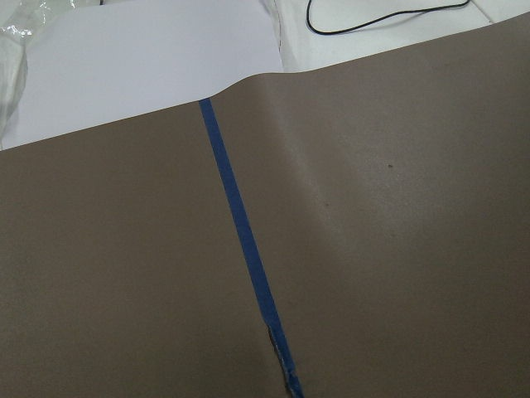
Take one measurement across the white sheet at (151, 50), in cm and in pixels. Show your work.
Actual size ≈ 33.4 cm
Edge pixels: (26, 83), (270, 20)
Size in pixels = sqrt((270 - 26)^2 + (83 - 20)^2) = 252 px
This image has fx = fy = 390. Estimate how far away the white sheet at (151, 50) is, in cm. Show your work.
Depth = focal length * actual size / size in pixels = 390 * 33.4 / 252 = 51.7 cm
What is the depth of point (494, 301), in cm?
24.3
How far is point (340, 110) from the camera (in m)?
0.33
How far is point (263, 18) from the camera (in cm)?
53.2
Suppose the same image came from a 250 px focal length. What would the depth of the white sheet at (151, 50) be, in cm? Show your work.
Depth = focal length * actual size / size in pixels = 250 * 33.4 / 252 = 33.1 cm
